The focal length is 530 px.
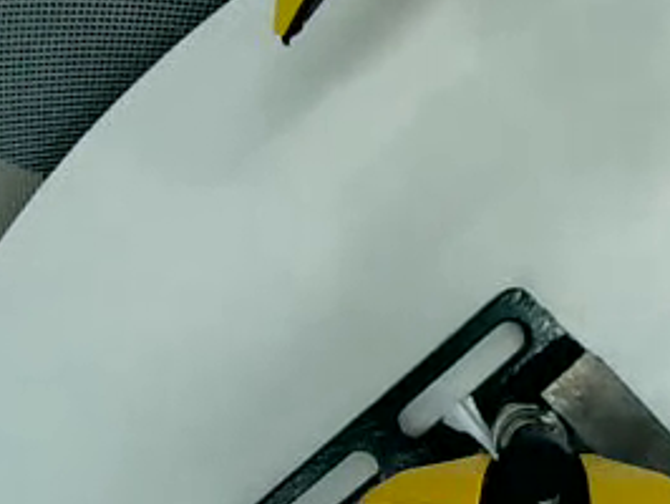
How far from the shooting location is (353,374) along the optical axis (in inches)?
7.75

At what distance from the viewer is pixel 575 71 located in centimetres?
19.2

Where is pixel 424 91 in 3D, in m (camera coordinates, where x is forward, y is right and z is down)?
(0.206, 0.034, -0.064)

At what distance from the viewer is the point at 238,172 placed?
0.720 ft

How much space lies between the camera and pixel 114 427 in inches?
8.65

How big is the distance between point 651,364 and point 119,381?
0.220 meters

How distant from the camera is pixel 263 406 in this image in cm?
20.4

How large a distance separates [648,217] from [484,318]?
75mm

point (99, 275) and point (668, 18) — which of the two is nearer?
point (668, 18)

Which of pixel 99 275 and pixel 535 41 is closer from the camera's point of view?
pixel 535 41

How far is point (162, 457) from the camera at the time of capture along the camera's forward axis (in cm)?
21.2

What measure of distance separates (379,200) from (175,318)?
9.9 cm

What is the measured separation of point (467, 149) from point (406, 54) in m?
0.050

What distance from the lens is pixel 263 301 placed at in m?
0.209

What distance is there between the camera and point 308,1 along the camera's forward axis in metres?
0.142

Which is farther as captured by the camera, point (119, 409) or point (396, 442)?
point (119, 409)

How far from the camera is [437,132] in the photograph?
0.662 feet

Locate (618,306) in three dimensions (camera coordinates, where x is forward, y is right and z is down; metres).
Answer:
(0.176, 0.103, 0.022)

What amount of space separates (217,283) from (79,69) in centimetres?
16.2

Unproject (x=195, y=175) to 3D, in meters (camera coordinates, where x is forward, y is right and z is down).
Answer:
(0.225, -0.062, -0.031)

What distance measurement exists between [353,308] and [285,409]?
0.048 metres
